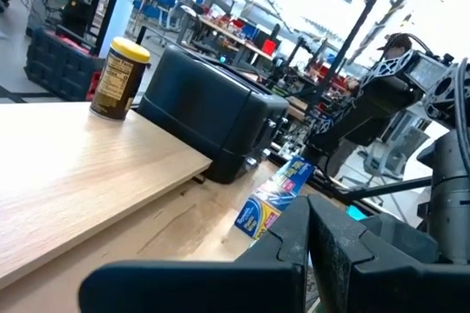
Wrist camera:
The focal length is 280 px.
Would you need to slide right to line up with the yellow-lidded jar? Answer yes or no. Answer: No.
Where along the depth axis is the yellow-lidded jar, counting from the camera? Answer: 38.8cm.
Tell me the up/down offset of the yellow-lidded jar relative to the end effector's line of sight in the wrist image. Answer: Up by 5.5cm.
